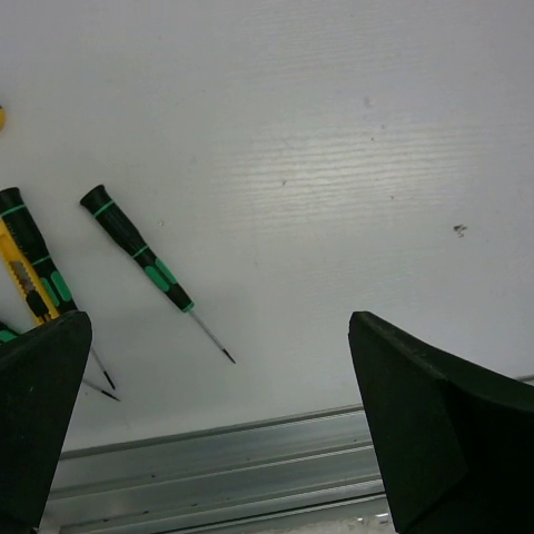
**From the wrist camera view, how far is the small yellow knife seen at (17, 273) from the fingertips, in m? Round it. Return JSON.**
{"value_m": 0.18}

